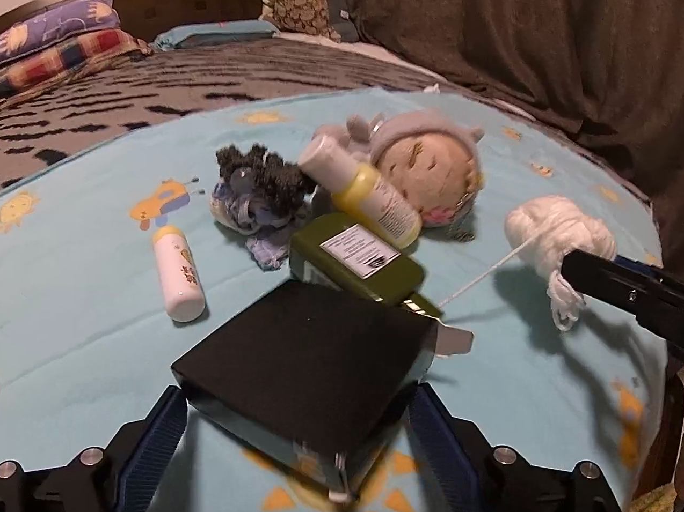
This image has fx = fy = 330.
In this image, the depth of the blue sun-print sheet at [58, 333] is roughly 143 mm.
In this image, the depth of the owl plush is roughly 170 mm.
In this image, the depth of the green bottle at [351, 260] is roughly 150 mm.
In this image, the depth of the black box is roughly 107 mm.
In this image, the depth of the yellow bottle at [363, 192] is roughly 164 mm.
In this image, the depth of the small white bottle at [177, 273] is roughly 154 mm.
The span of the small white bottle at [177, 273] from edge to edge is 20 mm.
